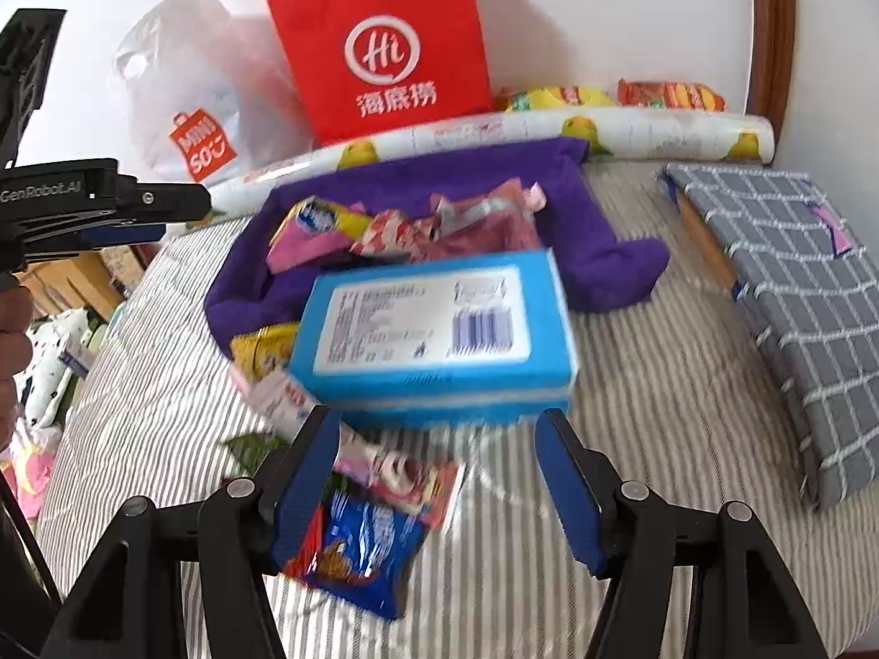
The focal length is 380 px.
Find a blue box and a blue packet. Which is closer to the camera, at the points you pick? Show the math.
Blue box: pixel (471, 339), depth ≈ 19.2 cm
Blue packet: pixel (371, 544), depth ≈ 16.8 cm
Compare the depths: 16.8 < 19.2
Answer: blue packet
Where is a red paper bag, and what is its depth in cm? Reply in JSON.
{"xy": [382, 39], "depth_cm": 33.7}
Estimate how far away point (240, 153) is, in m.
0.415
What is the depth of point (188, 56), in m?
0.299
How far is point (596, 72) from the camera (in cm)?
44.3
